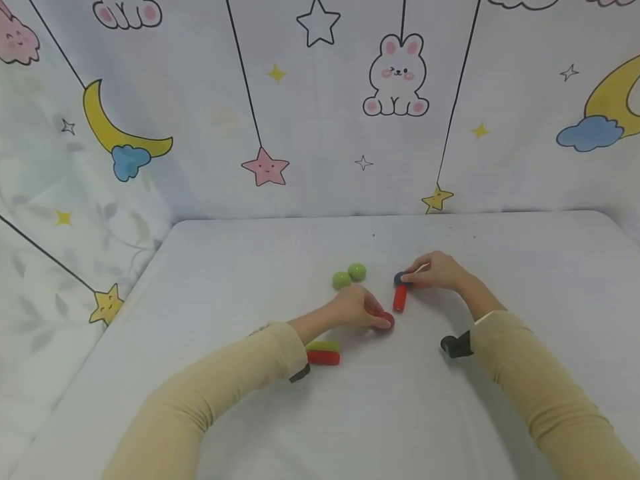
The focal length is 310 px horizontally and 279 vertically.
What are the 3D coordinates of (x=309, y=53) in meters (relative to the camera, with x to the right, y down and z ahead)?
(-0.017, -0.335, 0.508)

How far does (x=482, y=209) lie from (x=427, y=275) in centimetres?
34.1

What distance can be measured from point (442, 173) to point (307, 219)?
32.9 cm

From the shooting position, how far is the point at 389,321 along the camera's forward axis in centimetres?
47.9

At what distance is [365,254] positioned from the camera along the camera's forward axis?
0.66 metres

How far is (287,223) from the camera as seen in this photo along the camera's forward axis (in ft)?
2.50

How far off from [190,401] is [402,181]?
23.01 inches

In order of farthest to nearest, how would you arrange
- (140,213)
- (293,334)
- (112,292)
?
1. (140,213)
2. (112,292)
3. (293,334)

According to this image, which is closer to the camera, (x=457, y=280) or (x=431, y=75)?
(x=457, y=280)

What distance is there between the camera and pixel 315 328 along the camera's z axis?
0.40 metres

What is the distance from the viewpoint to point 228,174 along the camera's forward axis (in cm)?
69.3

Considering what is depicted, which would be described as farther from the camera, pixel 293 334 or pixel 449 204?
pixel 449 204

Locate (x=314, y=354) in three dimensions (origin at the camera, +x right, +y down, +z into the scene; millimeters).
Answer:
(-8, 195, 482)

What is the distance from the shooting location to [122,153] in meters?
0.63

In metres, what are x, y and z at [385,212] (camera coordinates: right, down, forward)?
(0.159, -0.074, 0.753)

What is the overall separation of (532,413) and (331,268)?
392 mm

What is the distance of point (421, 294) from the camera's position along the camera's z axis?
1.803 feet

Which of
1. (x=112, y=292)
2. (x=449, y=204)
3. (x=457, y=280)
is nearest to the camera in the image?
(x=457, y=280)

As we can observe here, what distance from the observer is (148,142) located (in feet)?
2.12

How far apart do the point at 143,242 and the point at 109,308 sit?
0.556 feet

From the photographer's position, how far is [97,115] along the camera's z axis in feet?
1.87

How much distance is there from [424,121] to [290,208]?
35.6 cm
